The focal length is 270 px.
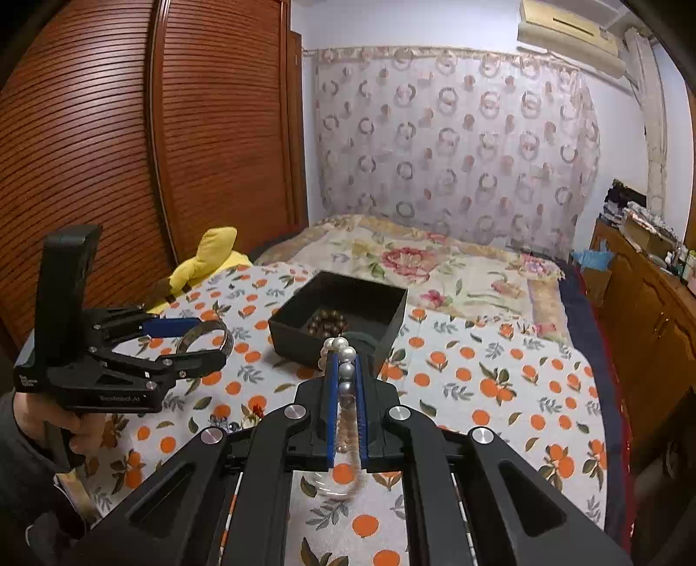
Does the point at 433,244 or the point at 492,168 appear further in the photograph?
the point at 492,168

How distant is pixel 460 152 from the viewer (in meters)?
1.640

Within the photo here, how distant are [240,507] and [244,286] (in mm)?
455

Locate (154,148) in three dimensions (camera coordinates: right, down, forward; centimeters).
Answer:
(-61.6, -46.5, 59.9)

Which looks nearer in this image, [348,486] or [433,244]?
[348,486]

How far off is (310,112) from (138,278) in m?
1.957

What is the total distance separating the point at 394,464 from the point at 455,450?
0.019 metres

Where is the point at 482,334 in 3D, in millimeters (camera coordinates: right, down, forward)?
(193, 57, 344)

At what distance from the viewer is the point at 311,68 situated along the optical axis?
168.1cm

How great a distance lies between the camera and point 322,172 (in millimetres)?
2199

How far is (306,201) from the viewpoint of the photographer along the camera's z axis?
7.667 ft

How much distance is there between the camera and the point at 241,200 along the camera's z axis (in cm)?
104.2

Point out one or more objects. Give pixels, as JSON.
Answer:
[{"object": "pearl necklace", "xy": [346, 370]}]

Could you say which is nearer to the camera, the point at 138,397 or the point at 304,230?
the point at 138,397

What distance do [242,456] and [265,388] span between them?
23.4cm

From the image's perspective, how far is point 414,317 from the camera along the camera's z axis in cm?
38.1

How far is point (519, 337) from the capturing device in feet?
1.090
